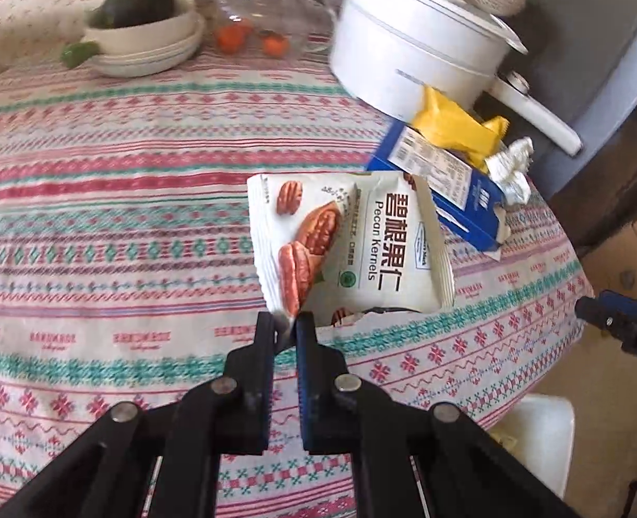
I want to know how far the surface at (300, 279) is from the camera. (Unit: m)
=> 0.117 m from the camera.
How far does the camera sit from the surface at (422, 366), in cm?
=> Roughly 23.9 cm.
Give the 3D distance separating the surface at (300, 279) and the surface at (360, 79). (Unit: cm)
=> Around 32.6 cm.
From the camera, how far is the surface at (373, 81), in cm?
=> The camera is 33.4 cm from the surface at (373, 81).
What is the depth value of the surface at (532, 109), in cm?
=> Maybe 35.7 cm.
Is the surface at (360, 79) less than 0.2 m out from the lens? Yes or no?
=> no
